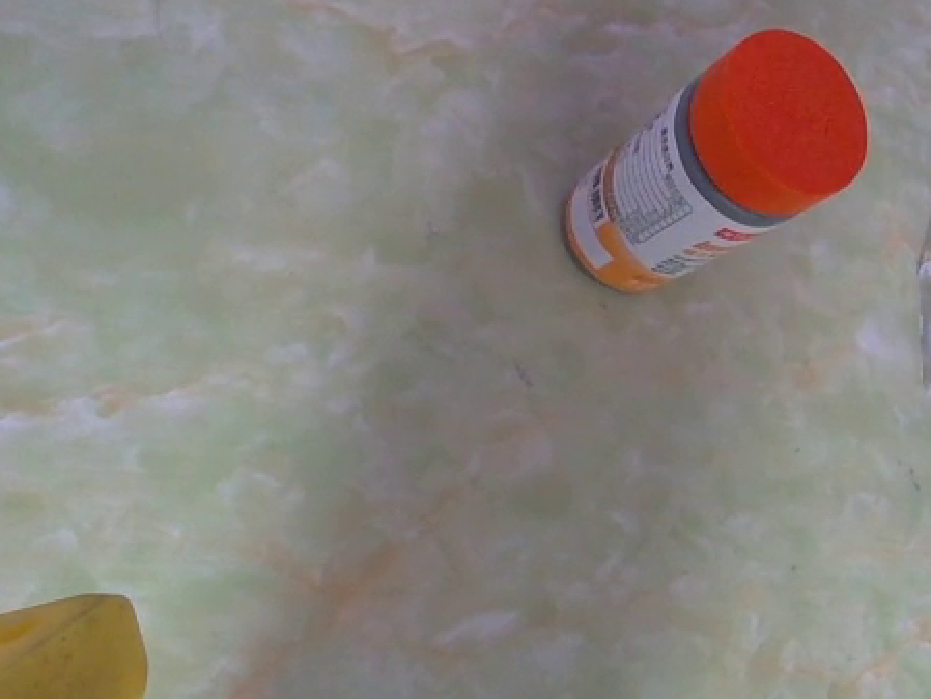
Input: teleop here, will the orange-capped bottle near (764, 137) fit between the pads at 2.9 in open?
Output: Yes.
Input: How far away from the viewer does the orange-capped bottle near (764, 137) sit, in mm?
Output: 227
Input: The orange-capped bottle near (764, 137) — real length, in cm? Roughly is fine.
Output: 11
